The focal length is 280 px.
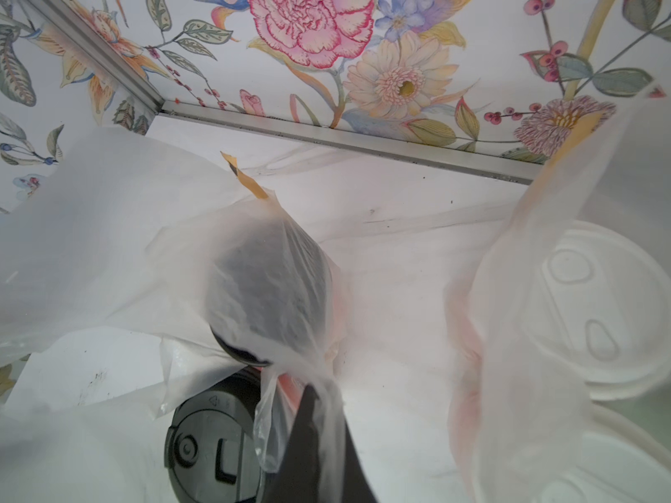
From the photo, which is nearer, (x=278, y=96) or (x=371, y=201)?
(x=371, y=201)

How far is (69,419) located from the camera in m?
0.419

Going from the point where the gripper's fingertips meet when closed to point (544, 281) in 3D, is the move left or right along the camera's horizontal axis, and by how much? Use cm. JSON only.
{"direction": "right", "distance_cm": 11.4}

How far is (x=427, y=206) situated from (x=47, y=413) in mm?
658

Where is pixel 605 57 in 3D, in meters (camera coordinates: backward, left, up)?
(-0.250, -0.230, 0.155)

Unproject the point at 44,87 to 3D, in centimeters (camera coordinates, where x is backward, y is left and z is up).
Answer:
(-44.0, 50.0, 26.2)

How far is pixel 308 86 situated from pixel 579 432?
426 mm

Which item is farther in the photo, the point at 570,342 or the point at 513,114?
the point at 513,114

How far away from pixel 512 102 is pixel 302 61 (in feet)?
0.844

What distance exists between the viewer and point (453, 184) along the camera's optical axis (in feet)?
1.208

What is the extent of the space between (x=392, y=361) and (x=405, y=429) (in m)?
0.064

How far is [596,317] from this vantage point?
0.142 metres

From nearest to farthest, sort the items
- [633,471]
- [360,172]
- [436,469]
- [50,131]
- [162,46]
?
[633,471]
[436,469]
[360,172]
[162,46]
[50,131]

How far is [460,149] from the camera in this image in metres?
0.400

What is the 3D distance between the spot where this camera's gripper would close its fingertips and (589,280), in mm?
143

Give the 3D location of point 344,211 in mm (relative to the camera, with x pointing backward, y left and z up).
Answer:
(-396, -11, 54)

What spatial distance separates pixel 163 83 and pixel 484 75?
1.871 ft

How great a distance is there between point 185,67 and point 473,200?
0.503 m

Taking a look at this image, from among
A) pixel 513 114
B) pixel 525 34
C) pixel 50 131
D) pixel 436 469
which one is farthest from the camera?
pixel 50 131

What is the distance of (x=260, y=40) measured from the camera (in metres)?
0.358

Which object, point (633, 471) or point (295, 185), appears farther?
point (295, 185)

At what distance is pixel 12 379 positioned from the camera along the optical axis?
48.7cm

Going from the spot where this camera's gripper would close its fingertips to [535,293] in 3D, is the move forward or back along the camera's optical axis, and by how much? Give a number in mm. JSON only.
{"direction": "forward", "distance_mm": 58}

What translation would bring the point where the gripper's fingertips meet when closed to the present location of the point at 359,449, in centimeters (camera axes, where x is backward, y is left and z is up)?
(-22.2, -3.1, -15.4)

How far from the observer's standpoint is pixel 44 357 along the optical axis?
0.465 m

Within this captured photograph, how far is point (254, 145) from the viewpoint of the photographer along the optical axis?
46.8cm

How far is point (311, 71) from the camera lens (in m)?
0.373
